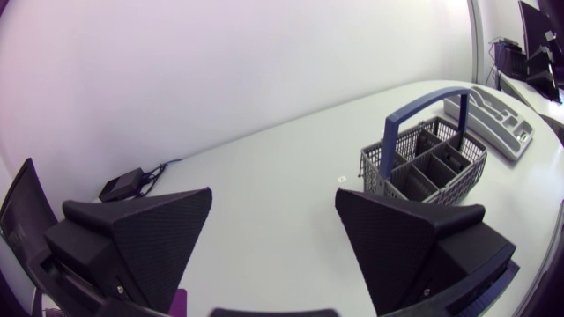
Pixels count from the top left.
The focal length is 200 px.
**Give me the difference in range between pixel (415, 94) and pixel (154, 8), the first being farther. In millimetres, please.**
185 mm

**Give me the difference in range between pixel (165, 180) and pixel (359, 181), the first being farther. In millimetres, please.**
244 mm

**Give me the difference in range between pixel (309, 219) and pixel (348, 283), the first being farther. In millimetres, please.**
132 mm

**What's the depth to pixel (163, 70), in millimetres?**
585 mm

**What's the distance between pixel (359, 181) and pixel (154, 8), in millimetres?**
803 mm

